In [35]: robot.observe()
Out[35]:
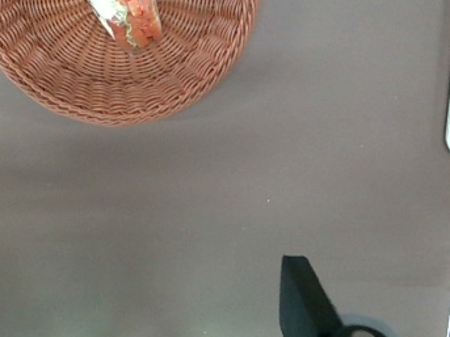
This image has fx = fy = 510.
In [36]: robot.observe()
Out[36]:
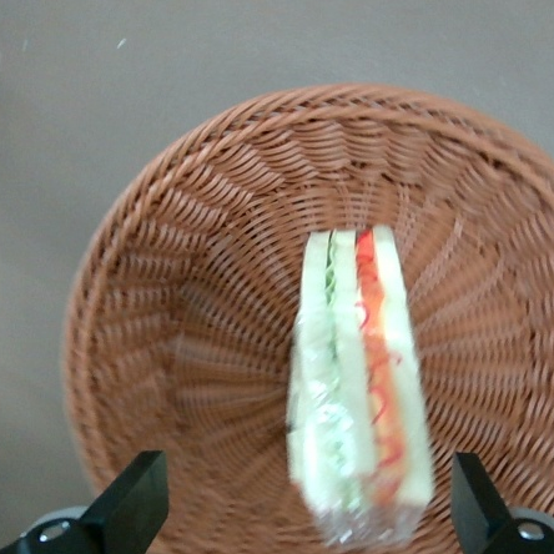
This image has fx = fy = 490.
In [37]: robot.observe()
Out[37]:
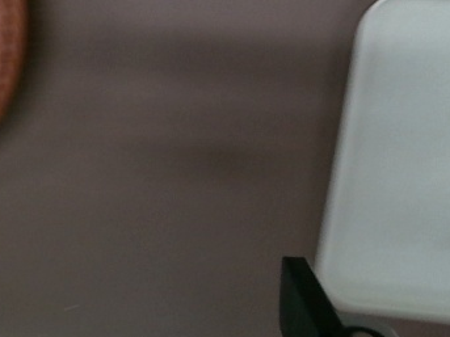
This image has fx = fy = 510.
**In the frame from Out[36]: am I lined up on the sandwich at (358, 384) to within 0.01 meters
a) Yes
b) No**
b) No

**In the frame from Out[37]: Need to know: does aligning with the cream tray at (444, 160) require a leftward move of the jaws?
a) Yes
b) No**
b) No

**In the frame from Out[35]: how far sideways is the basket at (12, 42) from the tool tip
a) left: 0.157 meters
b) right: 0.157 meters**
a) left: 0.157 meters

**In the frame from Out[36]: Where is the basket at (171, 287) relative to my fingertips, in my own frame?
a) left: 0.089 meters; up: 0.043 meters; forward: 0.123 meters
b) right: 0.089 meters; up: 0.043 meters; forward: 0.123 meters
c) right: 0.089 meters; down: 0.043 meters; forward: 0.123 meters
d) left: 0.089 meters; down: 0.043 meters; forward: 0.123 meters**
a) left: 0.089 meters; up: 0.043 meters; forward: 0.123 meters

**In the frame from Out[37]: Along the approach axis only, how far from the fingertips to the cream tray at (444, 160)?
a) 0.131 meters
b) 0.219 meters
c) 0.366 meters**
b) 0.219 meters

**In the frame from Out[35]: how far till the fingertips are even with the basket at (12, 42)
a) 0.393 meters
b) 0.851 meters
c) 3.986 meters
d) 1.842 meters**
a) 0.393 meters

